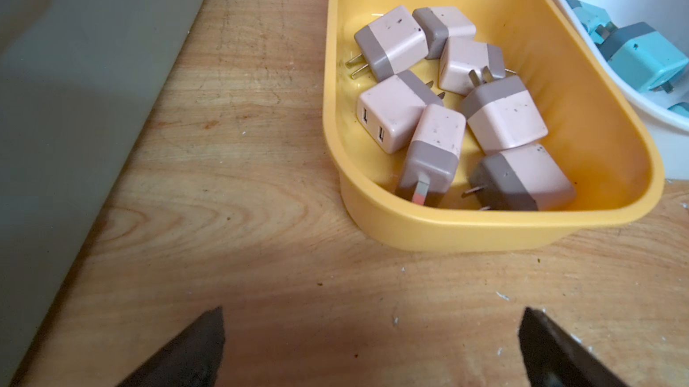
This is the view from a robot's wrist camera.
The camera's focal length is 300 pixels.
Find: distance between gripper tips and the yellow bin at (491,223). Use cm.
around 5.6 cm
